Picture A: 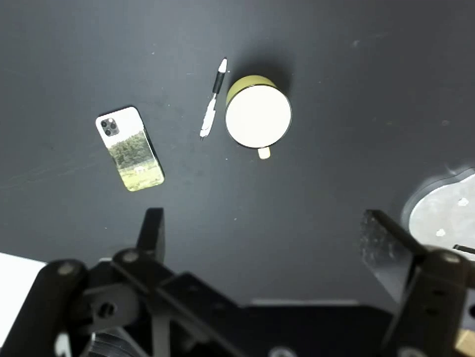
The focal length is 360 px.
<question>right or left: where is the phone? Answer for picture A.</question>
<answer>Left</answer>
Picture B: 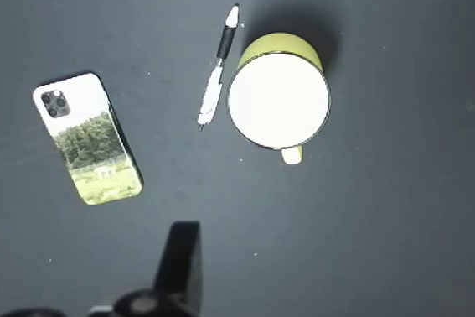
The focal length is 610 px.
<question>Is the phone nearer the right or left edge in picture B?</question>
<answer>Left</answer>
